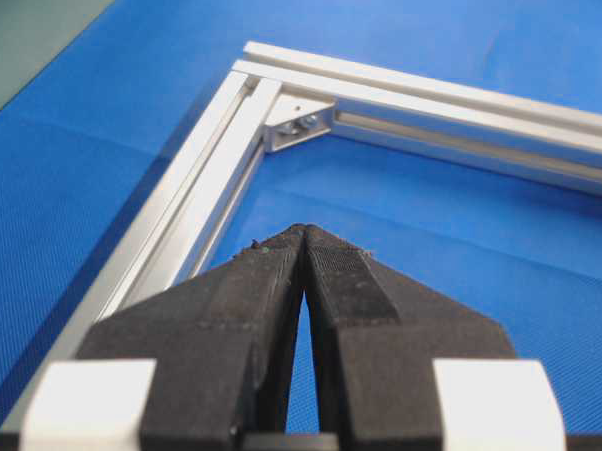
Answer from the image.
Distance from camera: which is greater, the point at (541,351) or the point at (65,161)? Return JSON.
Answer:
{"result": "point at (65,161)"}
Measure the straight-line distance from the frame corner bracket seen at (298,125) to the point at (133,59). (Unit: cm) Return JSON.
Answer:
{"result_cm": 12.5}
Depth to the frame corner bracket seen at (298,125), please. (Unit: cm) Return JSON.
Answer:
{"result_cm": 33.7}
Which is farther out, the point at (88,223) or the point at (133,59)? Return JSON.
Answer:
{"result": "point at (133,59)"}
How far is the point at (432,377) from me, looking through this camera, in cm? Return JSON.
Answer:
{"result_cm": 6.8}
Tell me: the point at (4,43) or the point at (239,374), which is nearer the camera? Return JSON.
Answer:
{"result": "point at (239,374)"}
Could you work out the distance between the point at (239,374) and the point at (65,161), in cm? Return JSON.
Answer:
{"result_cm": 28.8}
